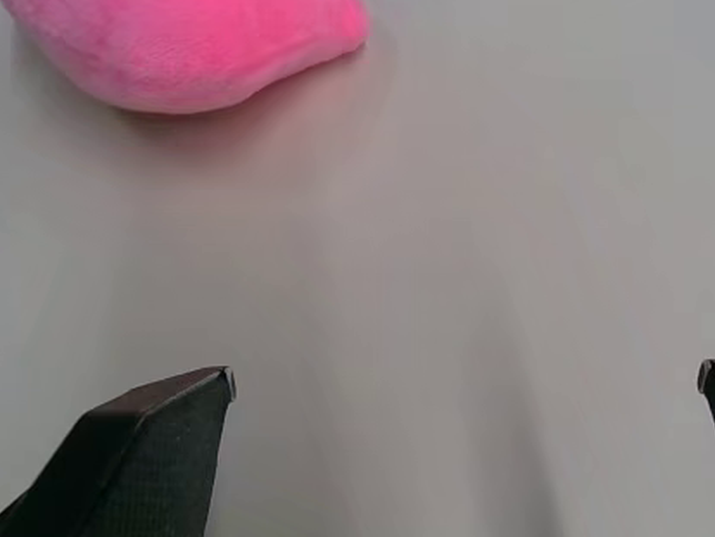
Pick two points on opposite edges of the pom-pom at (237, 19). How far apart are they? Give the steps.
Real size ≈ 9.5 cm
Edge pixels: (16, 19), (366, 19)
Size in the image = 366 − 16 = 350 px
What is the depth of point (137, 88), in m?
0.168
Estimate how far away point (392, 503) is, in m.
0.157
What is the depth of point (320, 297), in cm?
18.3
